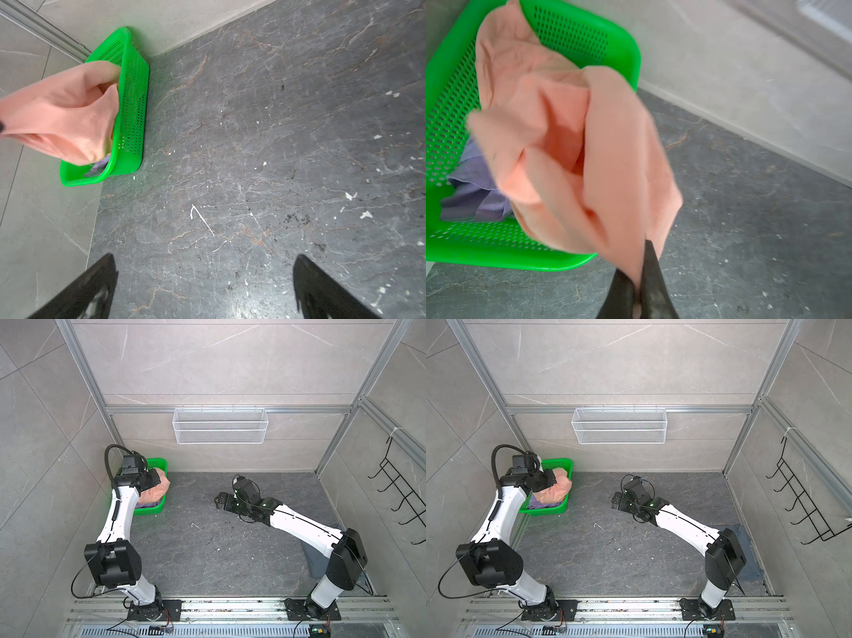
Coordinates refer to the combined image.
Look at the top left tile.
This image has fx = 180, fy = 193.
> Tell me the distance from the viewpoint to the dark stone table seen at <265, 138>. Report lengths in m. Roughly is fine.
0.30 m.
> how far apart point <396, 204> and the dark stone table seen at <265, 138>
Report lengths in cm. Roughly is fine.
17 cm.
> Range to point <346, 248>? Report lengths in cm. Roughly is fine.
22 cm.
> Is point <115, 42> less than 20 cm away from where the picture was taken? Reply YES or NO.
NO.
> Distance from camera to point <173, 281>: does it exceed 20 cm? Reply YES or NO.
YES.
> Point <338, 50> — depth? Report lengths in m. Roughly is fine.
0.27 m.
